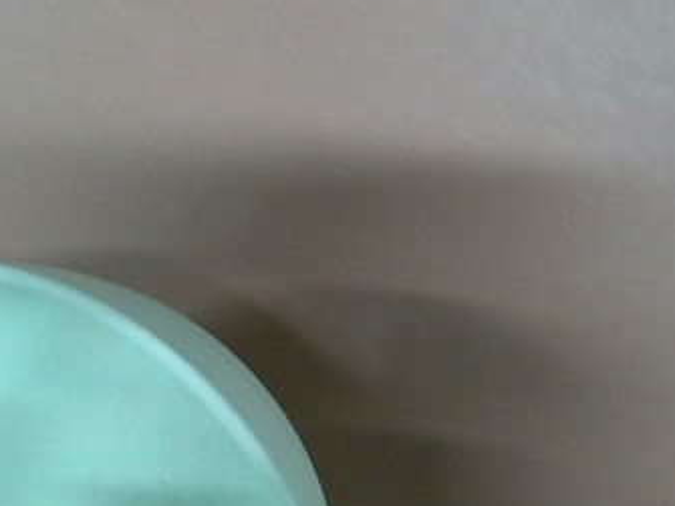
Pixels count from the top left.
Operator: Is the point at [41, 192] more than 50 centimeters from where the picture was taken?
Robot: no
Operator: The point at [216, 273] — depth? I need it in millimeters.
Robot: 201
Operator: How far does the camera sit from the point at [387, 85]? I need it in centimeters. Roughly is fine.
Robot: 18
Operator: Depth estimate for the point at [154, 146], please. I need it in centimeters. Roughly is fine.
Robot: 20
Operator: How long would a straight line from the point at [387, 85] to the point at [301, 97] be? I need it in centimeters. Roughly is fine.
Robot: 2
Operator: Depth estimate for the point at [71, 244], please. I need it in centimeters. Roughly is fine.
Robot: 21
